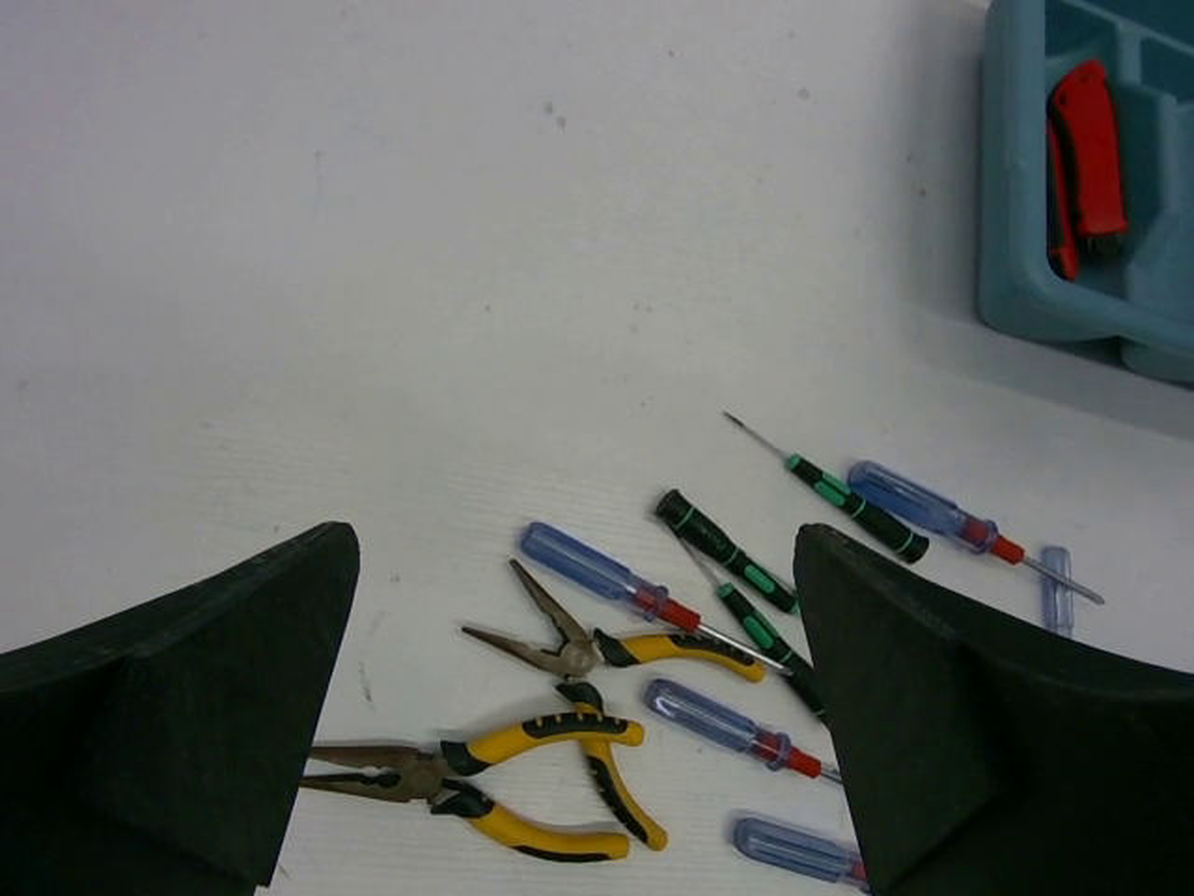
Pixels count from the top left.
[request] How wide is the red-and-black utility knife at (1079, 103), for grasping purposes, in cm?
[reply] 3.5 centimetres
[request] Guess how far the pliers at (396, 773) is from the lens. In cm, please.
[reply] 33.3 centimetres
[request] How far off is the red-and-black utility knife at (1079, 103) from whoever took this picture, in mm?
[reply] 504 millimetres
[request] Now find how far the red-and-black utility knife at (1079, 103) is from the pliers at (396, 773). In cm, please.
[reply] 60.6 centimetres
